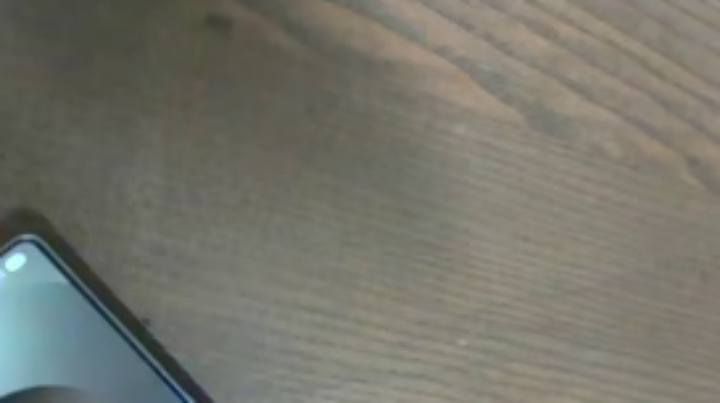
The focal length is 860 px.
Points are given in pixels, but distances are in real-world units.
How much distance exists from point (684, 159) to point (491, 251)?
0.104m

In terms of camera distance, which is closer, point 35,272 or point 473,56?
point 35,272

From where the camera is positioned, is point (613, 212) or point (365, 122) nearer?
point (365, 122)

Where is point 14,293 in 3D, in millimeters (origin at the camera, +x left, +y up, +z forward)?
(87, -24, 233)

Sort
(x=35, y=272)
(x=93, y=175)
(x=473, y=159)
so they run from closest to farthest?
1. (x=35, y=272)
2. (x=93, y=175)
3. (x=473, y=159)

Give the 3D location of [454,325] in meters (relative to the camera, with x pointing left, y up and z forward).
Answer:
(-0.033, -0.043, 0.292)

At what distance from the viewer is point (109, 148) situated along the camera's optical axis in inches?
10.20

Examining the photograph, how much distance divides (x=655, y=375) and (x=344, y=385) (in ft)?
0.423

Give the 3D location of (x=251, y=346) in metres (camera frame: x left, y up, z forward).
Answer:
(0.032, -0.044, 0.264)

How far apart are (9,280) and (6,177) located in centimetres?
3.1

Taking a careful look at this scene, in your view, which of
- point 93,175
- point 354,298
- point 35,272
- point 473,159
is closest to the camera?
point 35,272

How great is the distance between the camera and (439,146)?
30.1 centimetres

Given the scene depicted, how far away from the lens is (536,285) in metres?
0.306

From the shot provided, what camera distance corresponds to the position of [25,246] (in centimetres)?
23.6

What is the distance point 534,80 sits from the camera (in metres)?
0.322

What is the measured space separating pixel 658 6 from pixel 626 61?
3.4 centimetres

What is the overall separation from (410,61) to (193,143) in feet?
0.268

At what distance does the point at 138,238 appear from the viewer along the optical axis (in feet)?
0.846

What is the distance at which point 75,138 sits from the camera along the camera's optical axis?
0.840ft

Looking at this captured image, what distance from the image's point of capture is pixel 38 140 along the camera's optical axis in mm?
253

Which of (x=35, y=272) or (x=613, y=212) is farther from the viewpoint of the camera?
(x=613, y=212)

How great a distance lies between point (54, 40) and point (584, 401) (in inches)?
8.34

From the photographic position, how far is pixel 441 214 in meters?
0.297
